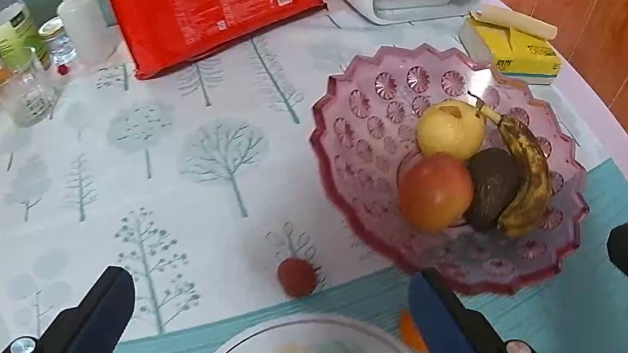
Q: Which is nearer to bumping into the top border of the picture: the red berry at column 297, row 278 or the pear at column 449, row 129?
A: The pear.
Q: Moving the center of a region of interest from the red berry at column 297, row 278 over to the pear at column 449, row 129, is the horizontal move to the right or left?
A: Right.
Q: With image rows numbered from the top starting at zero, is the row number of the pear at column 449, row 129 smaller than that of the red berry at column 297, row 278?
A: Yes.
